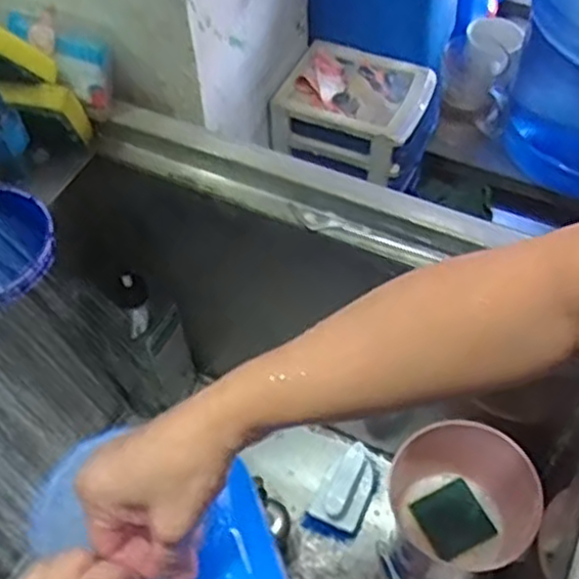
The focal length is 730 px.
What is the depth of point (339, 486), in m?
0.83
